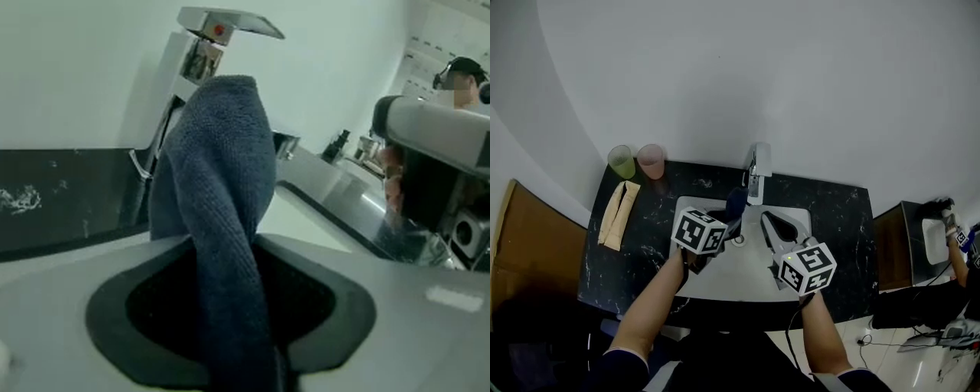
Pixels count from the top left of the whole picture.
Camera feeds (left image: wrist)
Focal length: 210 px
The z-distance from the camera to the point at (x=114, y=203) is 0.158 metres.
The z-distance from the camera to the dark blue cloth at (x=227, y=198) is 0.099 metres.
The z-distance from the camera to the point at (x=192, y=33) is 0.134 metres.
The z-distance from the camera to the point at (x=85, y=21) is 0.109 metres.
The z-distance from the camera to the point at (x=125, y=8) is 0.125 metres.
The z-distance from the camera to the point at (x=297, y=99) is 0.488 metres.
